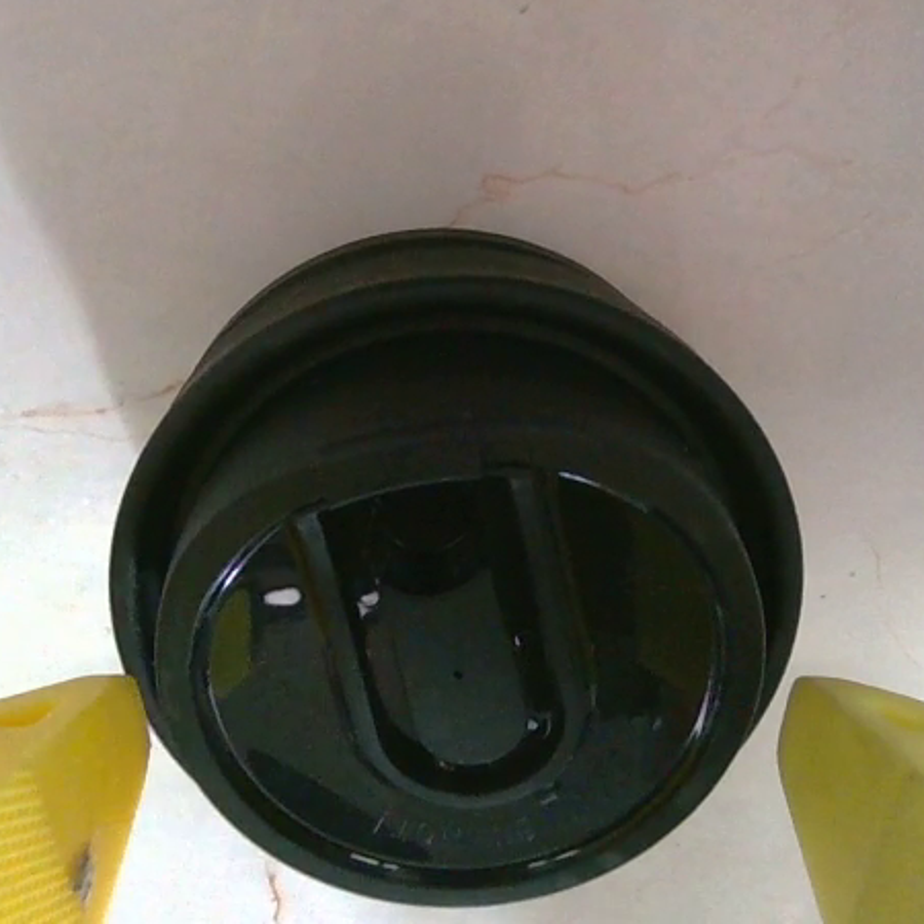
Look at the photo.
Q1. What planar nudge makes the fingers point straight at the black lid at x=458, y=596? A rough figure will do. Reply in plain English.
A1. 1 millimeter left and 17 millimeters up to line up with the black lid at x=458, y=596.

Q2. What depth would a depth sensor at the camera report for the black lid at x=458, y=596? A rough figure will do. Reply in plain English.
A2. 88 millimeters.

